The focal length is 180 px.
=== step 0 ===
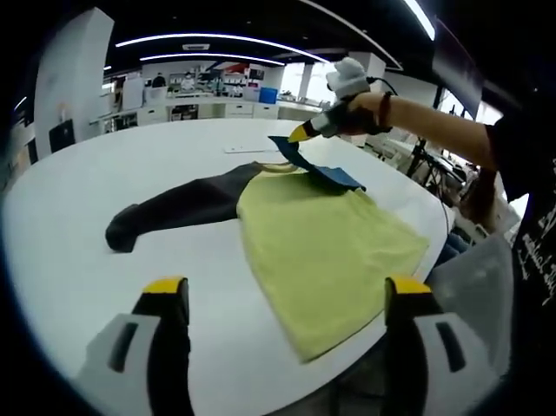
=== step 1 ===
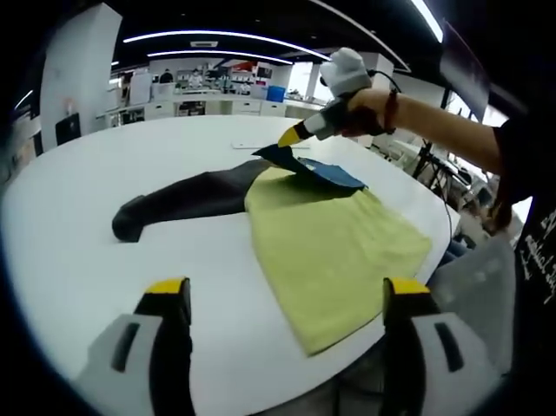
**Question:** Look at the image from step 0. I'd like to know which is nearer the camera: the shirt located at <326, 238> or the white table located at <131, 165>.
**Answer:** Between the white table located at <131, 165> and the shirt located at <326, 238>, the nearer to the camera turns out to be the shirt.

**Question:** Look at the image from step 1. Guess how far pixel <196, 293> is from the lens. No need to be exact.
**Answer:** Pixel <196, 293> lies at roughly 7 in from the camera.

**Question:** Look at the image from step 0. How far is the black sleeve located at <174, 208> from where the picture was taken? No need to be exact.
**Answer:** The range from the camera to the black sleeve located at <174, 208> is 10 in.

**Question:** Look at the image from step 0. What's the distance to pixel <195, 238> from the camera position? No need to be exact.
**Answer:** Seen from the camera, pixel <195, 238> lies at a depth of 10 in.

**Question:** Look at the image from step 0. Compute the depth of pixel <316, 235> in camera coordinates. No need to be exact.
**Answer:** Pixel <316, 235> is at a depth of 12 in.

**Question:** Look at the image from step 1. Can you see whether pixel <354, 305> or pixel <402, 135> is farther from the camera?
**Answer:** Of pixel <354, 305> and pixel <402, 135>, the more distant from the viewpoint is pixel <402, 135>.

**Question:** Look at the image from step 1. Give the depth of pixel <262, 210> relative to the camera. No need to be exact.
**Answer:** In camera coordinates, pixel <262, 210> has a depth of 12 in.

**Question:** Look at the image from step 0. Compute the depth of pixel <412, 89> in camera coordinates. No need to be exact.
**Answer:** Pixel <412, 89> has a depth from the camera of 122 in.

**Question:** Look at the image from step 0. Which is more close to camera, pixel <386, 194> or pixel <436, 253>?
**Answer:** Measured from the camera, the closer of pixel <386, 194> and pixel <436, 253> is pixel <436, 253>.

